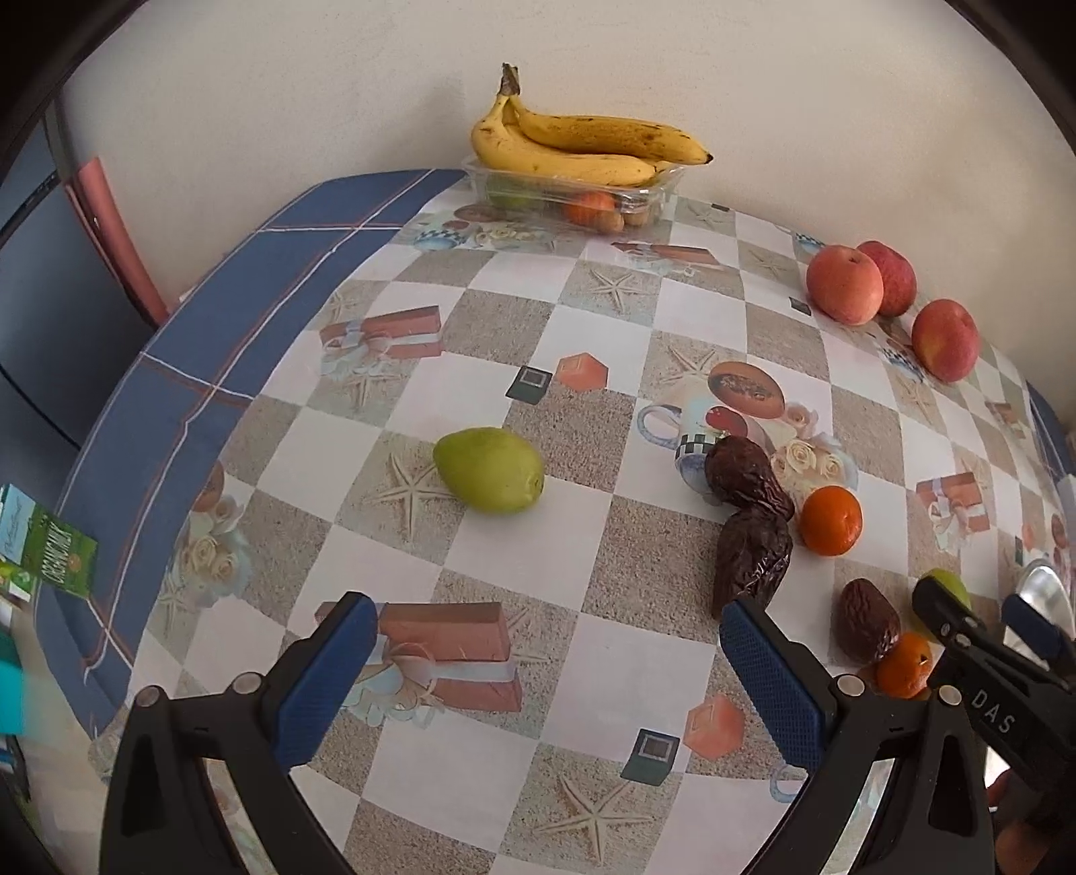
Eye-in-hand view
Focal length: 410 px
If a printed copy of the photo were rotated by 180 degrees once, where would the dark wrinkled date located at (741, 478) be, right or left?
Left

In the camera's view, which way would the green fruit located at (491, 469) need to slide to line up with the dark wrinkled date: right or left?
Right

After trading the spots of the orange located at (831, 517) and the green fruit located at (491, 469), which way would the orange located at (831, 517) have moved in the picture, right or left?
Left

